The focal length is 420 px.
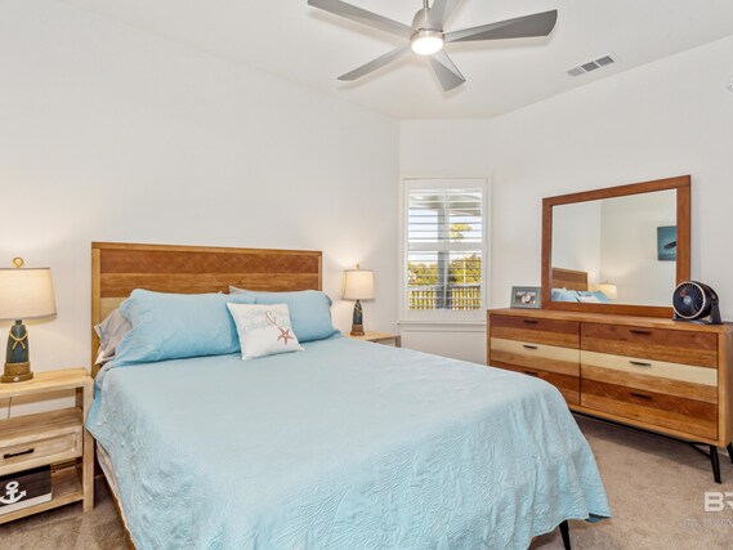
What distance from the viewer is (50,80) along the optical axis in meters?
2.46

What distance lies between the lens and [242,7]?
2.49 m

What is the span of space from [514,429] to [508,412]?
6 cm

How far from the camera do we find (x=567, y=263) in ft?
11.4

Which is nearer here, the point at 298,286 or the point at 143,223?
the point at 143,223

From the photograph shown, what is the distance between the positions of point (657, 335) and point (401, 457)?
217cm

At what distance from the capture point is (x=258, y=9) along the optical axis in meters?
2.51

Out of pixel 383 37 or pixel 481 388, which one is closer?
pixel 481 388

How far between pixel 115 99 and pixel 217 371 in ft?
6.14

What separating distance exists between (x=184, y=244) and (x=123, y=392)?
1.35m

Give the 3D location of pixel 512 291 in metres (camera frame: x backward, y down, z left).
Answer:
(-3.82, 0.15, -1.33)

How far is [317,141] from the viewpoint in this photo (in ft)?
12.0

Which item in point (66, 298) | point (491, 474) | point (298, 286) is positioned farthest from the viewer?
point (298, 286)

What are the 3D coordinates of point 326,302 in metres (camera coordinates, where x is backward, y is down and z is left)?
(-3.07, 0.20, 0.29)

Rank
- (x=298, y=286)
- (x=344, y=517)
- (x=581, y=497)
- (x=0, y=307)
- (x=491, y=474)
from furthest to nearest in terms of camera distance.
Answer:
(x=298, y=286) > (x=0, y=307) > (x=581, y=497) > (x=491, y=474) > (x=344, y=517)

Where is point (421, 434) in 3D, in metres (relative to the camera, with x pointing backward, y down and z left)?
(-1.28, 0.49, -0.17)

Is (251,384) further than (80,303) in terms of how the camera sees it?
No

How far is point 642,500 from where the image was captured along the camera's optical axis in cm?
212

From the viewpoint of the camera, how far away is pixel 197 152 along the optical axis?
300 cm

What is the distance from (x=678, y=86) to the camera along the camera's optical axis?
9.51 feet

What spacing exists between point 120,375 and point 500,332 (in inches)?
105

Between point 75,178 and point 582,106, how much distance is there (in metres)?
3.71

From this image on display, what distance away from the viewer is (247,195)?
10.6 feet
